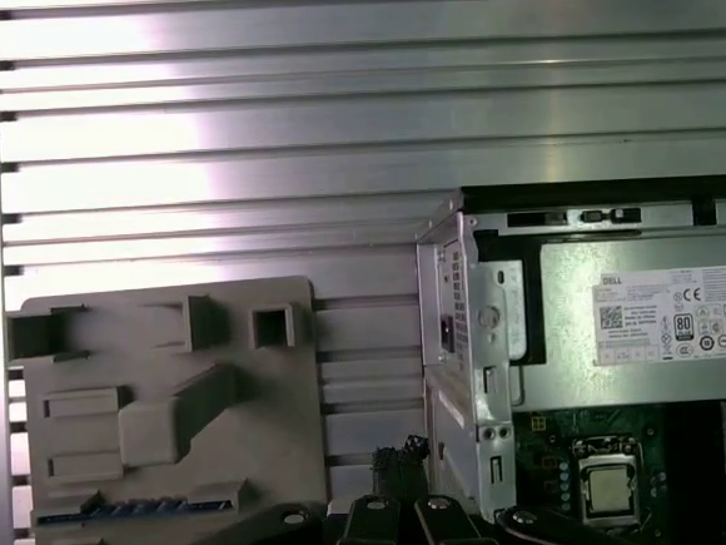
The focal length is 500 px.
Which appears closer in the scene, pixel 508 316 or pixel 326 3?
pixel 508 316

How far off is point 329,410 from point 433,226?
17.4 centimetres

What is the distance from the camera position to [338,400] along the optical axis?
1.235 feet

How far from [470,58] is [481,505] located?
0.323m

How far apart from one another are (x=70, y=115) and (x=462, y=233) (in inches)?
13.10

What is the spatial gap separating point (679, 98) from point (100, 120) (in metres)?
0.454

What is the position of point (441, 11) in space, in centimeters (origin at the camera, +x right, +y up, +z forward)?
(6.1, 20.4, 38.6)

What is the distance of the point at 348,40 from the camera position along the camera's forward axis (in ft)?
1.263

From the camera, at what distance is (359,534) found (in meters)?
0.095

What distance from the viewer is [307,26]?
385 mm

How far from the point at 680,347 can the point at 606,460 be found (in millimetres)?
172

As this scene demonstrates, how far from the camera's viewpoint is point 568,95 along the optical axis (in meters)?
0.388

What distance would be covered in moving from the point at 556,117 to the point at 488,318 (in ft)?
0.806

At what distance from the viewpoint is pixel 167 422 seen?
0.232 metres

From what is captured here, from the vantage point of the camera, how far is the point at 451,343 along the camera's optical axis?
1.077ft

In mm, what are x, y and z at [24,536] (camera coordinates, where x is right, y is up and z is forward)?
(-256, -199, 371)

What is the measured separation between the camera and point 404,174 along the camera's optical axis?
1.256ft

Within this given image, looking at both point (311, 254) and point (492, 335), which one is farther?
point (311, 254)

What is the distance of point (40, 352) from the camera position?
0.353m

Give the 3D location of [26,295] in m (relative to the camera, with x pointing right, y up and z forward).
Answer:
(-0.256, -0.017, 0.376)

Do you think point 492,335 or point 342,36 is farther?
point 342,36
